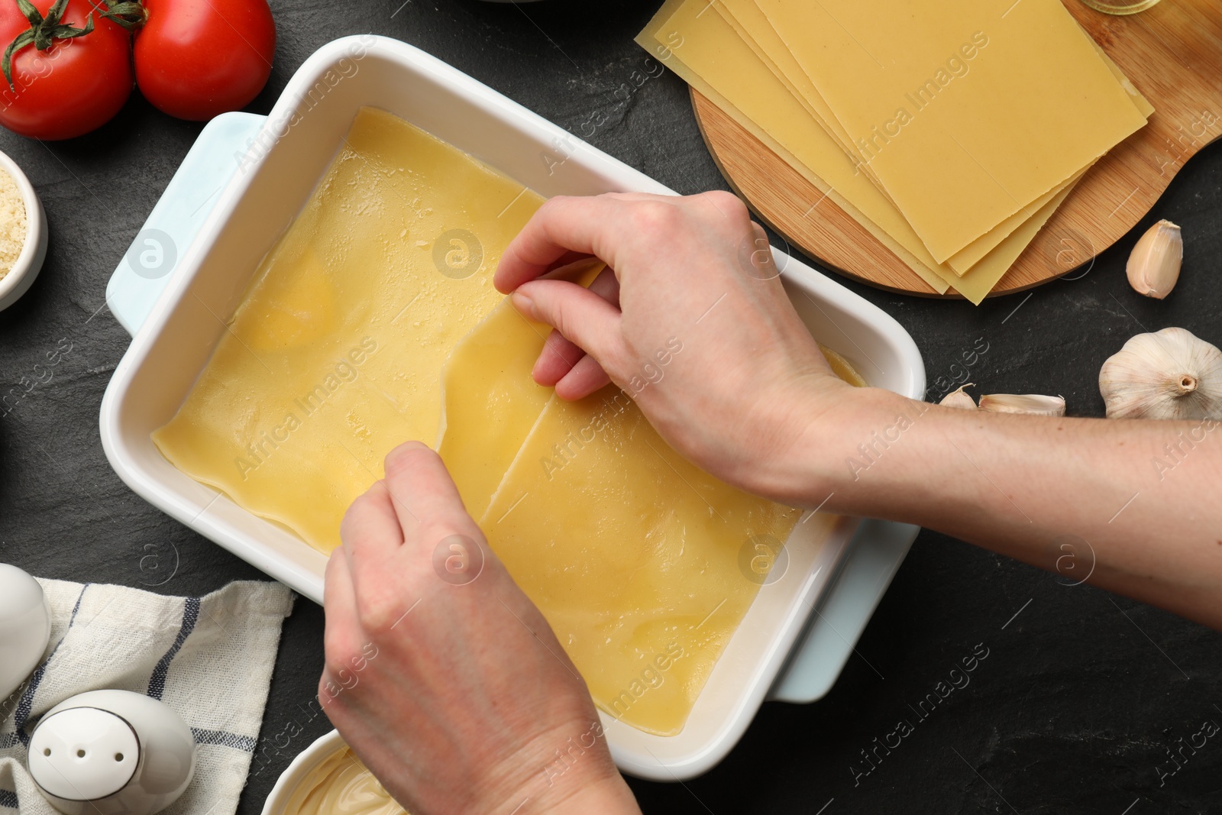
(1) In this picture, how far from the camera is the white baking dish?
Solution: The camera is 396 millimetres from the white baking dish.
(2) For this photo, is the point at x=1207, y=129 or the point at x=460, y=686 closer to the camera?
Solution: The closer one is the point at x=460, y=686.
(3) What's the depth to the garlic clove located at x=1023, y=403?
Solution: I'd say 478 millimetres.
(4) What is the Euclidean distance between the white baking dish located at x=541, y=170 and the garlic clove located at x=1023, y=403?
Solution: Best guess: 242 millimetres.
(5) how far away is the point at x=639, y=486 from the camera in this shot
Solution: The point at x=639, y=486 sits about 397 millimetres away.
